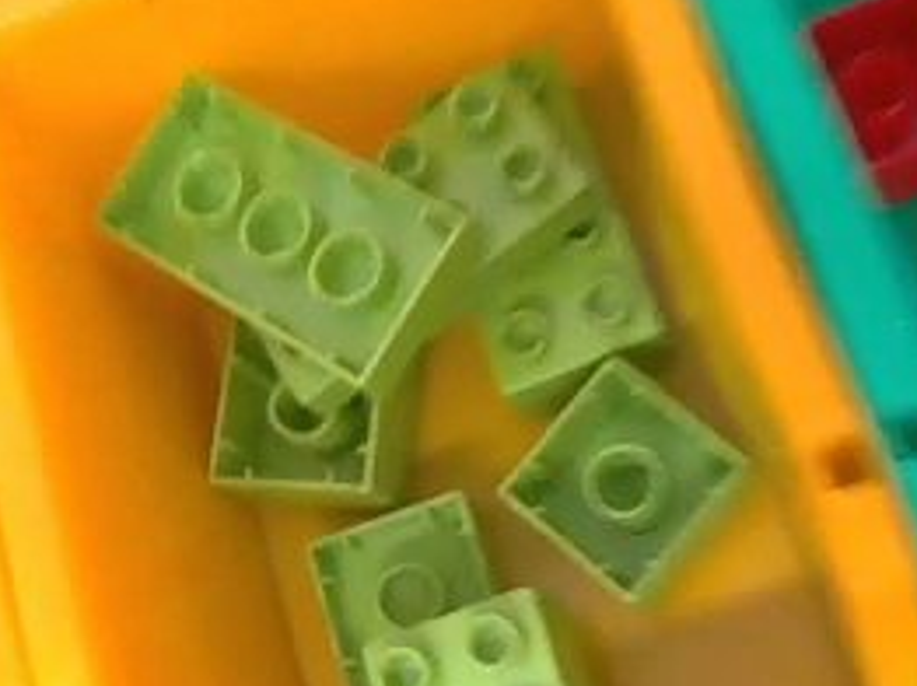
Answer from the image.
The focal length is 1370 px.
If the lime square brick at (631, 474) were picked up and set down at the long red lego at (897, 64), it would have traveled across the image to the right.
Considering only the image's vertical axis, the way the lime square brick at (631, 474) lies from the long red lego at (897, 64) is down.
